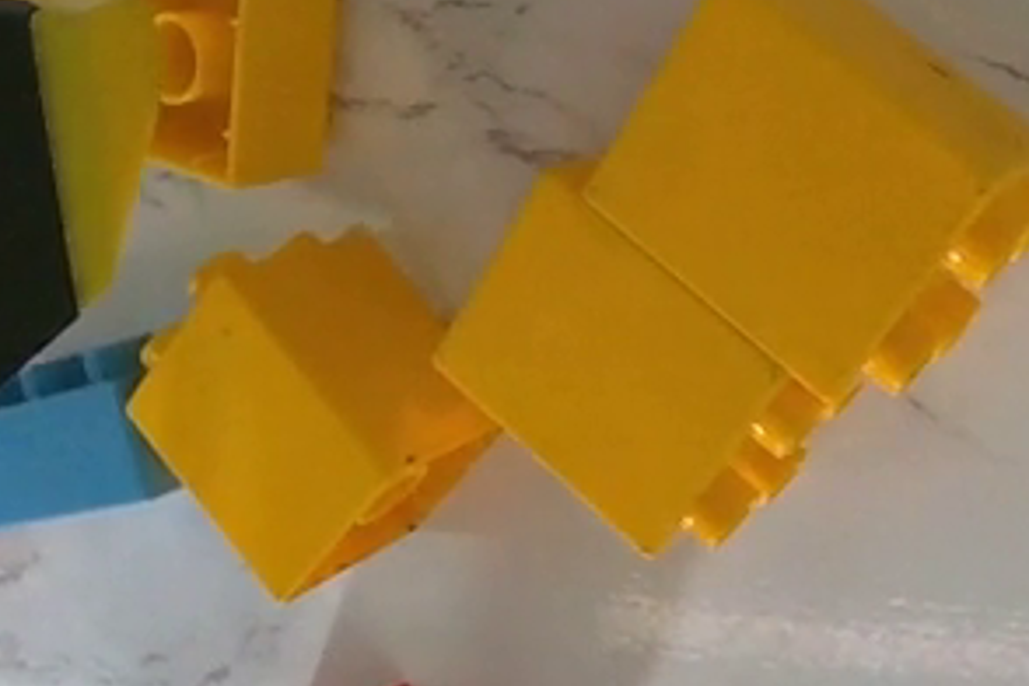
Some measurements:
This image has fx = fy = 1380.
In a left-right flipped copy of this picture, which side would the yellow brick located at (813,173) be on relative to the long blue lego located at (50,446), left or right? Left.
When passing the yellow lego located at (299,407) over to the yellow brick located at (813,173), does the object travel leftward in the photo? No.
If the yellow lego located at (299,407) is struck on the side facing away from the long blue lego located at (50,446), which way does it get knocked from the camera's view, left or right? Left.
